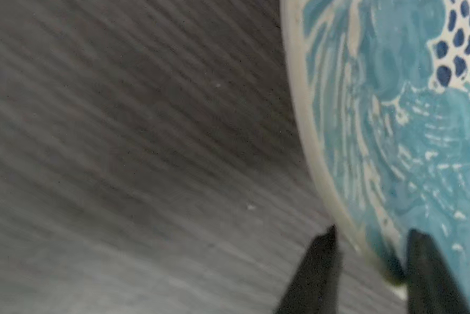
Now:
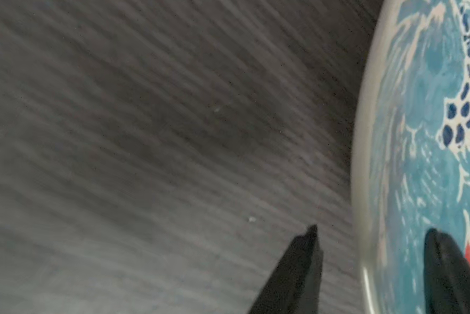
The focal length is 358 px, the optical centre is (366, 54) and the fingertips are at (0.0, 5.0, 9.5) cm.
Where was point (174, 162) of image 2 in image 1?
[170, 139]
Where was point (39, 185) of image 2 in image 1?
[20, 152]
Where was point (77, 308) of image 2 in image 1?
[57, 292]
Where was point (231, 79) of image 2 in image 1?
[235, 53]
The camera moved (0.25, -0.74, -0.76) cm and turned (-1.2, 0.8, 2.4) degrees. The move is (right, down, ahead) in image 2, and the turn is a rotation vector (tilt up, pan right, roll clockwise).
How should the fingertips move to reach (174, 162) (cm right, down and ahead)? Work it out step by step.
Same point in image 1: (170, 139)
Lens distortion: small, but non-square pixels can throw off triangulation
Depth ≈ 9.7 cm
Right of the camera = (x - centre x) * depth / focal length = (174 - 366) * 9.7 / 358 = -5.2 cm
Down from the camera = (y - centre y) * depth / focal length = (162 - 54) * 9.7 / 358 = 2.9 cm
From the fingertips = (right, down, depth) - fingertips = (-5.2, 2.9, 9.7) - (0.0, 5.0, 9.5) = (-5.2, -2.1, 0.2) cm
Between the fingers? no
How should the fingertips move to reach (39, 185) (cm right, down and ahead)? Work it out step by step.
Same point in image 1: (20, 152)
Lens distortion: small, but non-square pixels can throw off triangulation
Depth ≈ 8.0 cm
Right of the camera ≈ -7.4 cm
Down from the camera ≈ 2.8 cm
From the fingertips = (right, down, depth) - fingertips = (-7.4, 2.8, 8.0) - (0.0, 5.0, 9.5) = (-7.4, -2.2, -1.5) cm
Between the fingers? no
